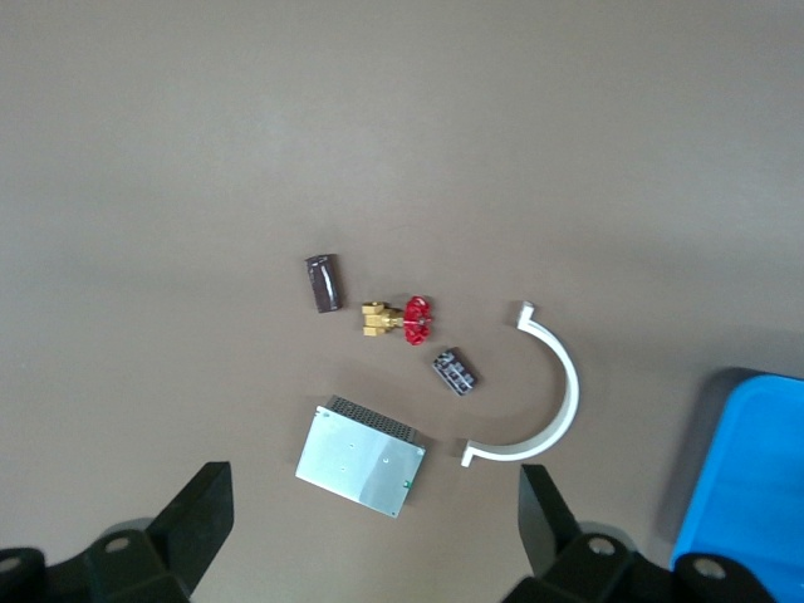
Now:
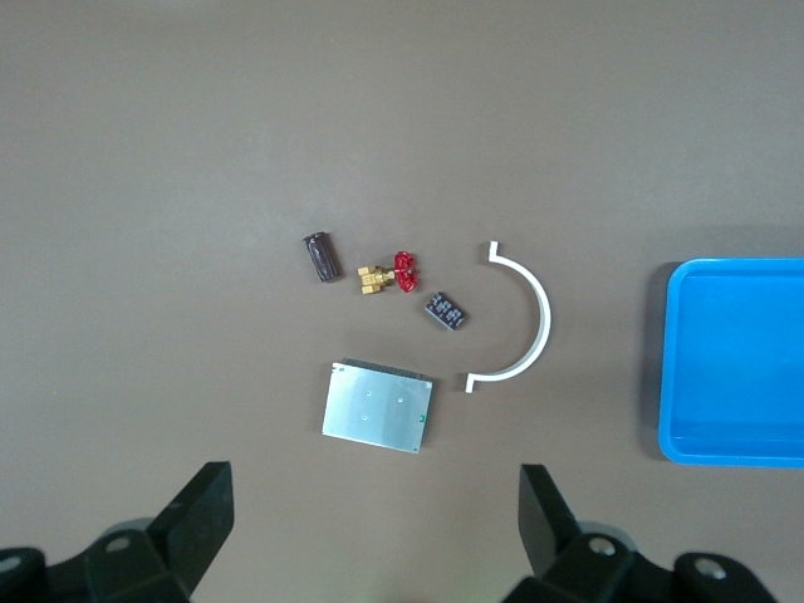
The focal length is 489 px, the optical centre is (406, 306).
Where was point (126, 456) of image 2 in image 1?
[90, 445]
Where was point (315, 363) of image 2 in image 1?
[300, 394]
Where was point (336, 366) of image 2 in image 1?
[320, 410]
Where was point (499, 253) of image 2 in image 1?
[532, 318]
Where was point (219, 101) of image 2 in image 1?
[230, 72]
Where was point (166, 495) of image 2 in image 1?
[127, 492]
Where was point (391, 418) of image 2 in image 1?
[372, 477]
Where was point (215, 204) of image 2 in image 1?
[211, 195]
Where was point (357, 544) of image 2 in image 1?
[317, 583]
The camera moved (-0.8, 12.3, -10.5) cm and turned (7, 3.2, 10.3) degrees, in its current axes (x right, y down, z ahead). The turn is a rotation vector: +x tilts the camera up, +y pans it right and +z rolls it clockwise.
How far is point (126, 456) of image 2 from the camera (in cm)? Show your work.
Match in image 1: (90, 445)
Lens distortion: small
With the camera's turn undone = (90, 445) rotated by (-7, -3.2, -10.3) degrees = (71, 582)
Disparity in y = 582 - 456 = 126 px
Pixels from centre = 582 - 306 = 276 px
Depth = (focal length × move down - pixels from centre × move ahead) / disparity = (489 × 12.3 - 276 × (-10.5)) / 126 = (6014.7 - (-2898)) / 126 = 8912.7 / 126 = 70.7 cm
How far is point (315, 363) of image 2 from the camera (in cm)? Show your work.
Match in image 1: (300, 394)
Lens distortion: small
With the camera's turn undone = (300, 394) rotated by (-7, -3.2, -10.3) degrees = (291, 480)
Disparity in y = 480 - 363 = 117 px
Pixels from centre = 480 - 306 = 174 px
Depth = (focal length × move down - pixels from centre × move ahead) / disparity = (489 × 12.3 - 174 × (-10.5)) / 117 = (6014.7 - (-1827)) / 117 = 7841.7 / 117 = 67.0 cm
